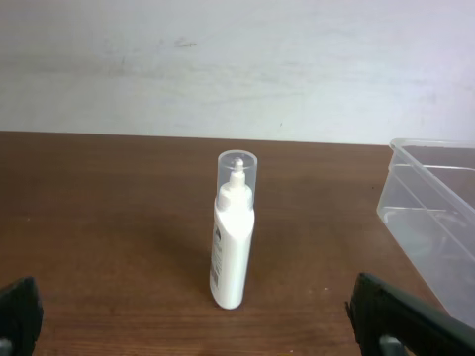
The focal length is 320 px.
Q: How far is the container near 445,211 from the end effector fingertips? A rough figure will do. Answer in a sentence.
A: I'd put it at 0.30 meters.
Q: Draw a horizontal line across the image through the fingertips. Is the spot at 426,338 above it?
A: No.
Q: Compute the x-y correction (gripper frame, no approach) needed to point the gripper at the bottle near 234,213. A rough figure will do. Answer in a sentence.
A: Move 0.03 meters right and 0.06 meters down.
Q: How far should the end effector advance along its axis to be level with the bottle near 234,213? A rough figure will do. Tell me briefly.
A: 0.14 meters or so.
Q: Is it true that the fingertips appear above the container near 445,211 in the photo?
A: No.
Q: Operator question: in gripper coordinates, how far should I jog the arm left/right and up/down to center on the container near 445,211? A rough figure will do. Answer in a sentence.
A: Shift 0.23 meters right and 0.08 meters down.
